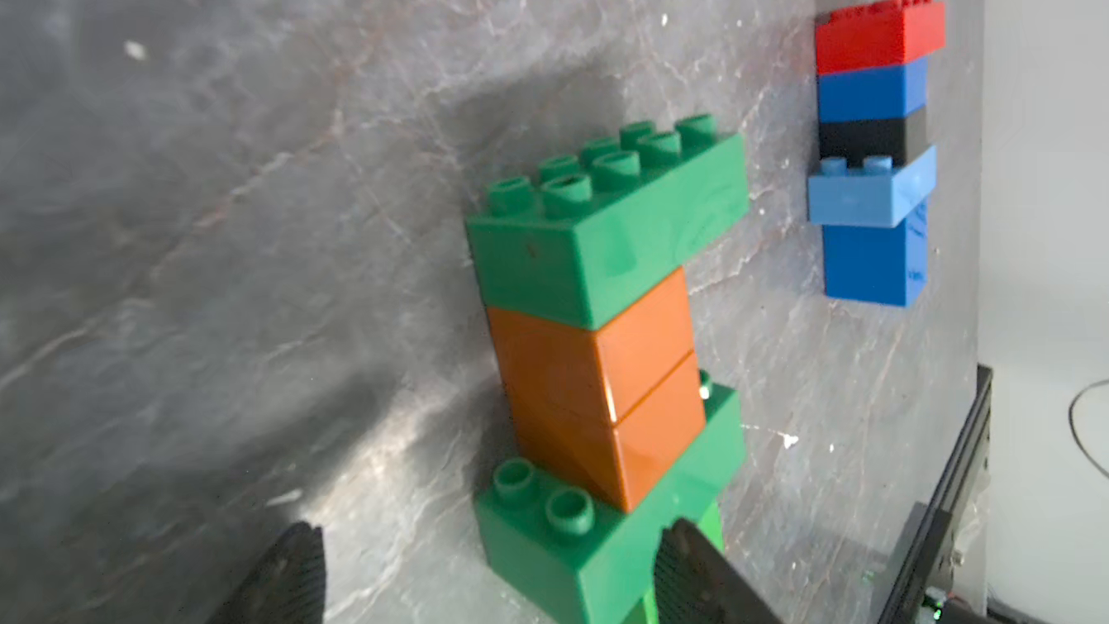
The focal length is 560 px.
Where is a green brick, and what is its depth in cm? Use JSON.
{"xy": [578, 240], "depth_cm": 9.8}
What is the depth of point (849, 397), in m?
0.292
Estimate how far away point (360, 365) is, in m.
0.105
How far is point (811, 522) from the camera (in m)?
0.266
